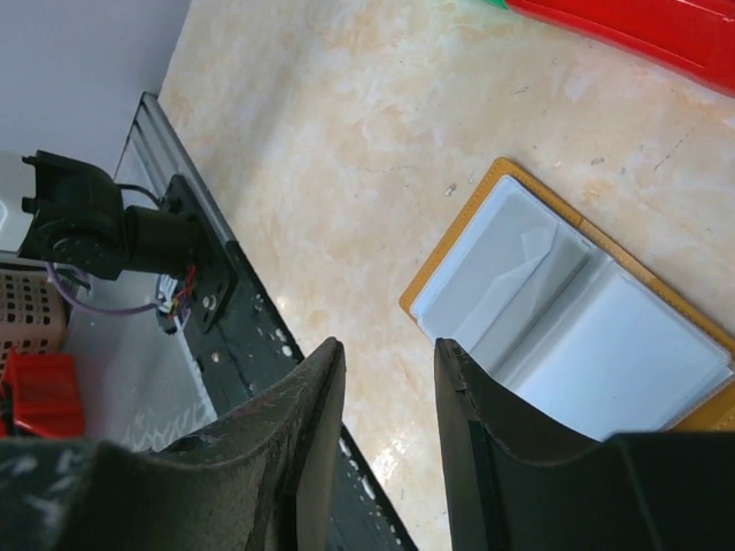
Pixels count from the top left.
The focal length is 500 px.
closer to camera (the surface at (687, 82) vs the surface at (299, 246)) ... The surface at (687, 82).
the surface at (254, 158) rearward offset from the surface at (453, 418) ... 36.0 cm.
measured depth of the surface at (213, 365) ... 46.1 cm.
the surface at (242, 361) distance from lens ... 43.1 cm.
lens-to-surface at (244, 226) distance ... 46.3 cm.
